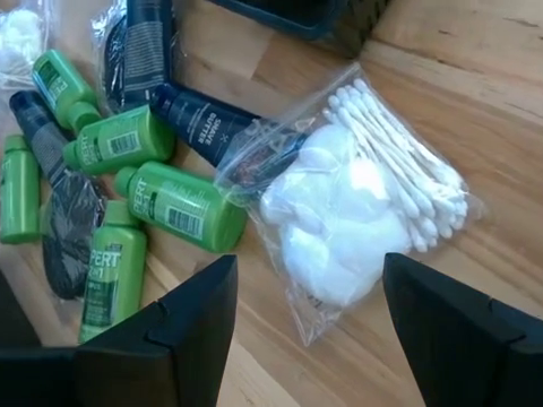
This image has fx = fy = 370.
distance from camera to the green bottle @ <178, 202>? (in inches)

8.2

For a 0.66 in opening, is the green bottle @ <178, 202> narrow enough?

nope

